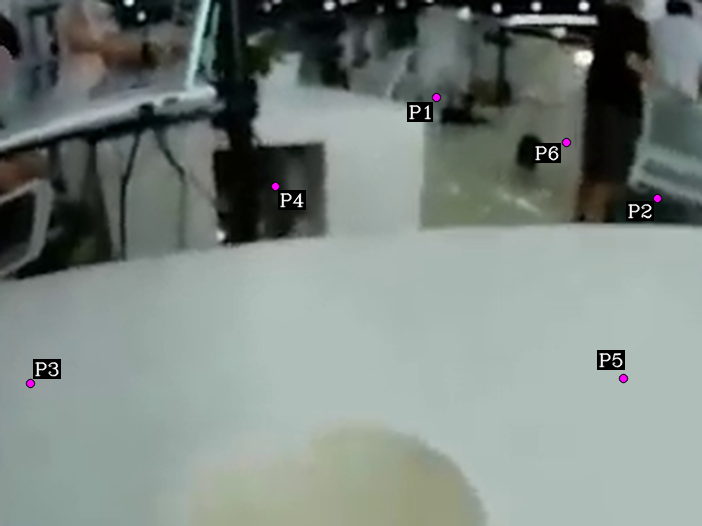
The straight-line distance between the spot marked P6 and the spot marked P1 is 138.6 cm.
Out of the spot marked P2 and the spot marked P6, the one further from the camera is the spot marked P6.
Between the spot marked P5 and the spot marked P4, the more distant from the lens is the spot marked P4.
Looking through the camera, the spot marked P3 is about 26.0 cm away.
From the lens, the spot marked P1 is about 476.8 cm away.
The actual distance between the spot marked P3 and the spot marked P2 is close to 278.7 cm.
